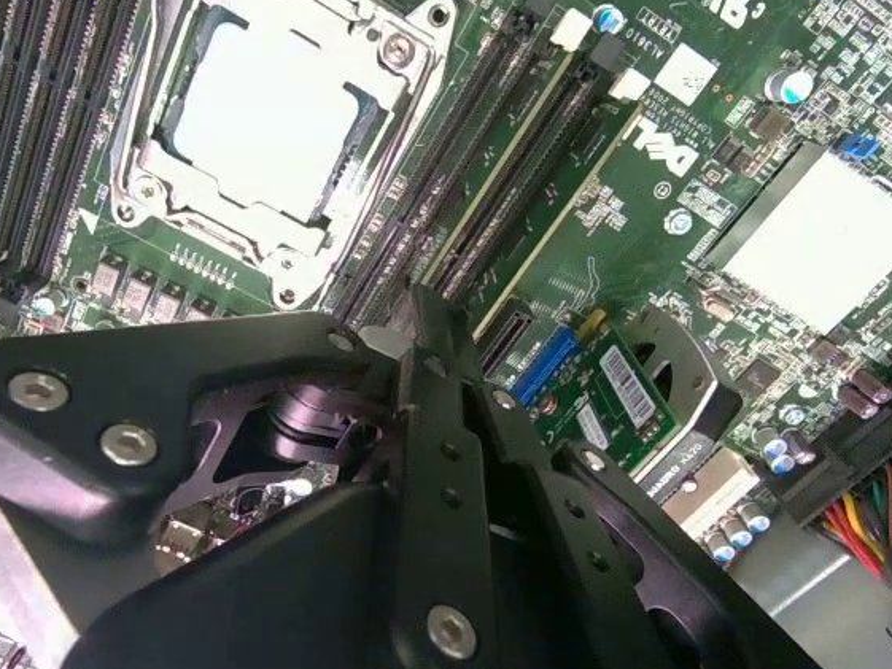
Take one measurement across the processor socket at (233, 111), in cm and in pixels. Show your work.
Real span ≈ 7.6 cm
Edges: (139, 82), (397, 163)
Span in pixels = √((397 - 139)² + (163 - 82)²) = 270 px
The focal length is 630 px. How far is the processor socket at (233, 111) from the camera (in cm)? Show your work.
Depth = focal length × real span / span in pixels = 630 × 7.6 / 270 = 17.7 cm
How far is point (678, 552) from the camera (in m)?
0.106
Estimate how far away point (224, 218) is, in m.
0.191
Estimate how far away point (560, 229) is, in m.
0.195
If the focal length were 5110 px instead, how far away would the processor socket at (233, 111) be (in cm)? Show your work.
Depth = focal length × real span / span in pixels = 5110 × 7.6 / 270 = 143.8 cm
